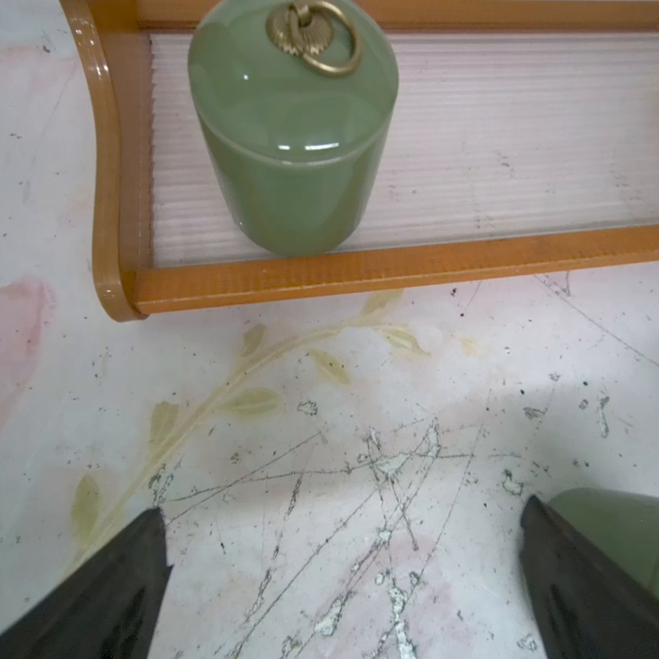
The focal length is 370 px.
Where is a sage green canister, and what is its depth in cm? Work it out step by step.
Pixel: (294, 70)
Edge pixels: (201, 127), (387, 127)
Span in the image = 387 - 201 = 186 px
Real span ≈ 6.4 cm
Depth = focal length · real span / span in the image = 370 · 6.4 / 186 = 12.7 cm
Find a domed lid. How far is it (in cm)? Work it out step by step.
Pixel: (297, 108)
Edge pixels: (190, 81), (397, 81)
Span in the image = 397 - 190 = 207 px
Real span ≈ 7.1 cm
Depth = focal length · real span / span in the image = 370 · 7.1 / 207 = 12.7 cm
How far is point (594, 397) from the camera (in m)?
0.21
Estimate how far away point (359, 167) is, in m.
0.14
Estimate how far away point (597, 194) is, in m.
0.25
